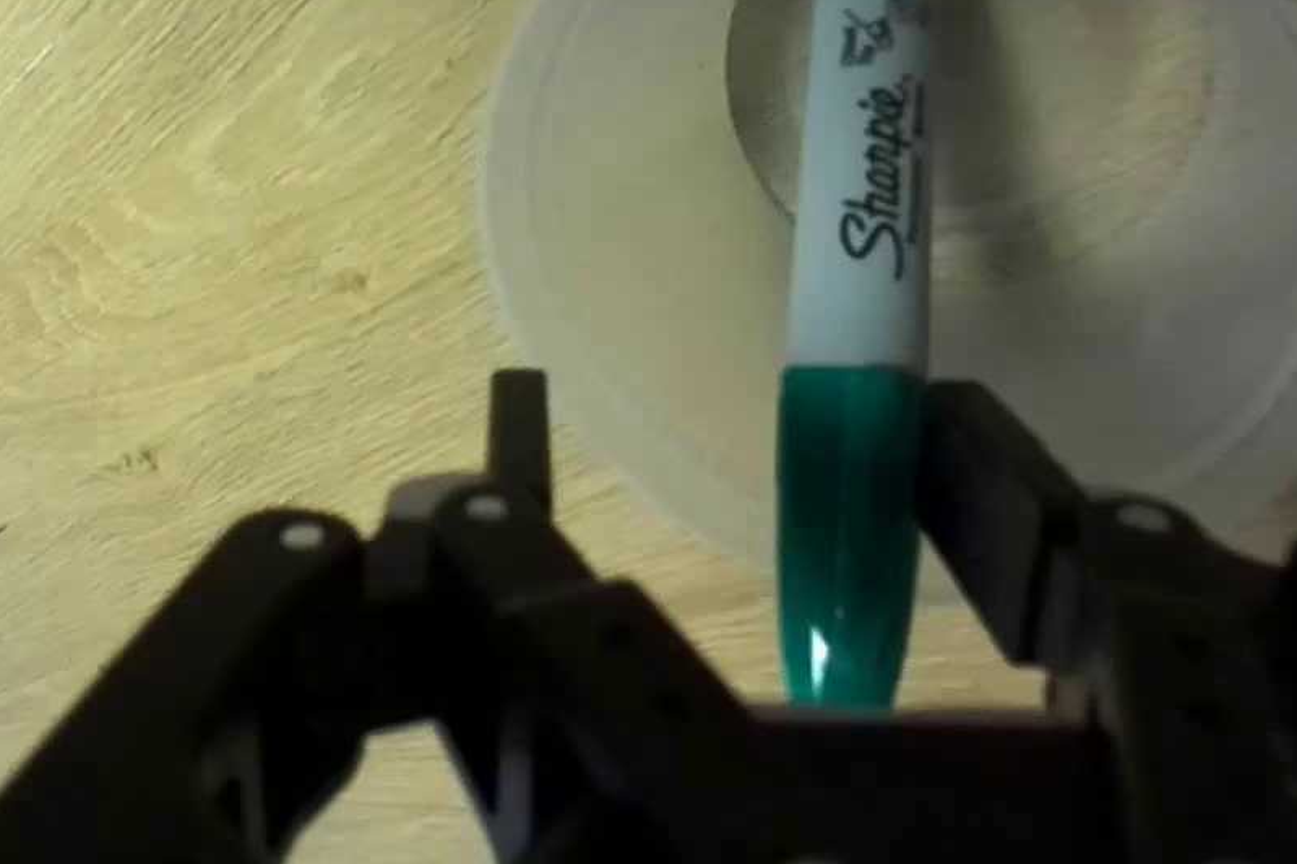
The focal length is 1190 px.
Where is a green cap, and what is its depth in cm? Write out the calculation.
Pixel: (849, 507)
Opposite edges: (780, 535), (917, 539)
Size in the image = √((917 − 780)² + (539 − 535)²) = 137 px
Actual size ≈ 1.8 cm
Distance from the camera = focal length × actual size / size in the image = 1190 × 1.8 / 137 = 15.6 cm
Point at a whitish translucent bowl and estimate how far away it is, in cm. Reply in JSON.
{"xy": [640, 268], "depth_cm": 20.0}
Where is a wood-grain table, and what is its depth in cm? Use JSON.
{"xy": [99, 155], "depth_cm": 32.3}
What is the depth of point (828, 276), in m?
0.169
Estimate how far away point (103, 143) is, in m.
0.320
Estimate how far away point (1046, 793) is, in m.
0.088
